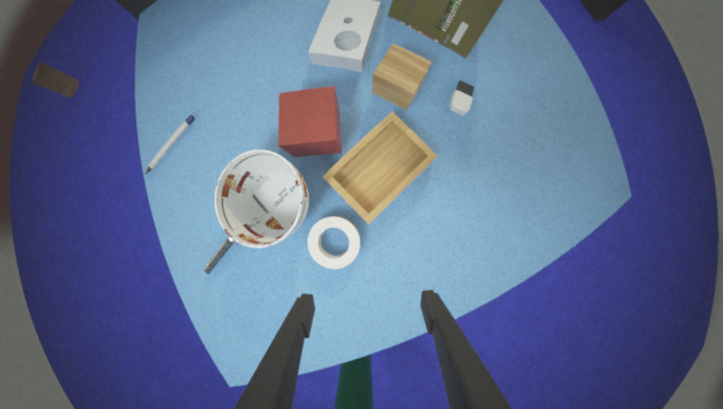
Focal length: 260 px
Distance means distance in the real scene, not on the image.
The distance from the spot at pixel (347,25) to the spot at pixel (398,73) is 10 cm.
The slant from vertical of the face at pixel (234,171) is 3°.
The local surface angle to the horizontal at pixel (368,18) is 1°.
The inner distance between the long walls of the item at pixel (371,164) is 5 cm.
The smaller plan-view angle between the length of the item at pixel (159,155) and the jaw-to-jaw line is 38°.
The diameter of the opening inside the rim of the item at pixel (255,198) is 8 cm.
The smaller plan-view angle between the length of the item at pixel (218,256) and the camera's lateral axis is 46°.
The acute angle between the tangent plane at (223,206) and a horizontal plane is 88°.
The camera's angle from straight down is 1°.
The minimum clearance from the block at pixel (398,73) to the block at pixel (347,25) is 2 cm.
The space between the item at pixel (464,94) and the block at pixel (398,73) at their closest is 4 cm.
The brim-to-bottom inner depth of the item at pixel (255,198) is 6 cm.
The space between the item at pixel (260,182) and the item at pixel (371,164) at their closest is 2 cm.
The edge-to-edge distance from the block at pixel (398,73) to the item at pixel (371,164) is 2 cm.
